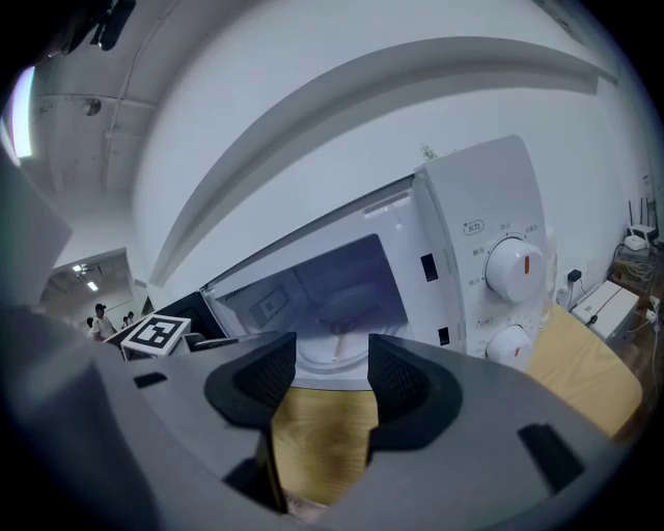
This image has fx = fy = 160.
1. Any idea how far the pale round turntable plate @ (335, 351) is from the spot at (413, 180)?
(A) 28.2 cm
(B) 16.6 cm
(A)
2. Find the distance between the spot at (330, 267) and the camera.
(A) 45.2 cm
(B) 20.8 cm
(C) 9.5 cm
(A)
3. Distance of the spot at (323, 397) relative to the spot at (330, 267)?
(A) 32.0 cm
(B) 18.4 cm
(A)
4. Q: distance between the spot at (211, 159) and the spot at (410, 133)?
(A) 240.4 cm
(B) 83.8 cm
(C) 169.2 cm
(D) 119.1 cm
(B)
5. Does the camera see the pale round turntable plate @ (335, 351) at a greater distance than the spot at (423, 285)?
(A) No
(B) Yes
(B)
